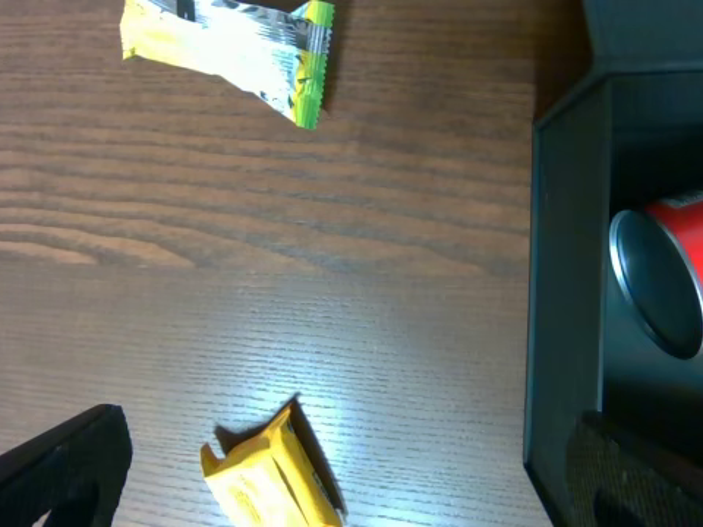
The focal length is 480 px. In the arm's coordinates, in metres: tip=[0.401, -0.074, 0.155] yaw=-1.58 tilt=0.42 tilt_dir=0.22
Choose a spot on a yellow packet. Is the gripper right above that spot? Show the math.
Yellow packet: pixel (262, 482)
Going straight down, the gripper lands at: (373, 312)
Error right in the picture ≈ -0.054 m
Error up in the picture ≈ -0.087 m
Picture right, in the arm's axes = (cos(yaw), sin(yaw)) = (cos(-1.58), sin(-1.58)) = (-0.009, -1.000)
Picture up, in the arm's axes = (-sin(yaw), cos(yaw)) = (1.000, -0.009)
Move = error right * picture right + error up * picture up = -0.054 * (-0.009, -1.000) + (-0.087) * (1.000, -0.009) = (-0.087, 0.055) m
New position = tip + move = (0.401, -0.074) + (-0.087, 0.055) = (0.314, -0.019) m
Distance to move = sqrt((-0.087)^2 + 0.055^2) = 0.103 m
Lined up (within 0.02 m)? 0.103 >= 0.02, so no
